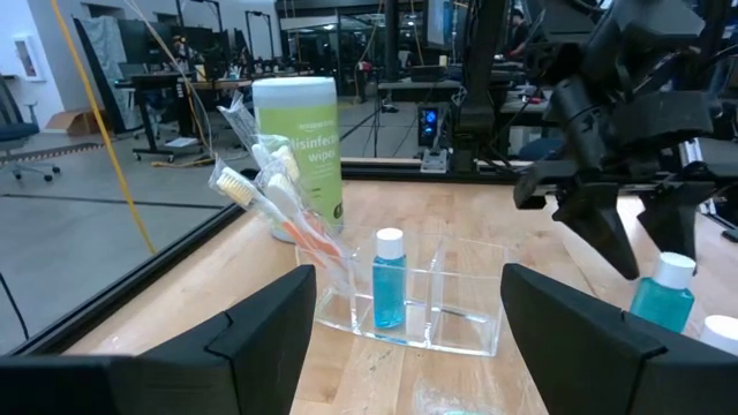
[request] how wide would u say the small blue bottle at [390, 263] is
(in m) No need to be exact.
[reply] 0.03 m
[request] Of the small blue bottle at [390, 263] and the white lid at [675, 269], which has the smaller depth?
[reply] the white lid
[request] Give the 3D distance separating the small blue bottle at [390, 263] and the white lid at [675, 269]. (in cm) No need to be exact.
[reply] 20 cm
